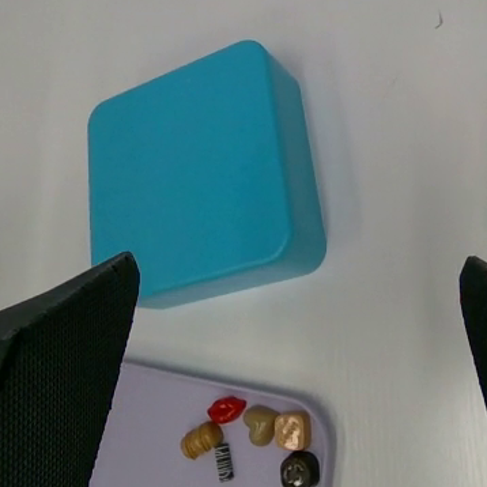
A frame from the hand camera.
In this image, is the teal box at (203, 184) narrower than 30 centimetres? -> yes
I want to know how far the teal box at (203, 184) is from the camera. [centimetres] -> 40.1 centimetres
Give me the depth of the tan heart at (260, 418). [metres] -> 0.398 metres
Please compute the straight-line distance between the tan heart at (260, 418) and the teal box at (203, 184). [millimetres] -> 181 millimetres
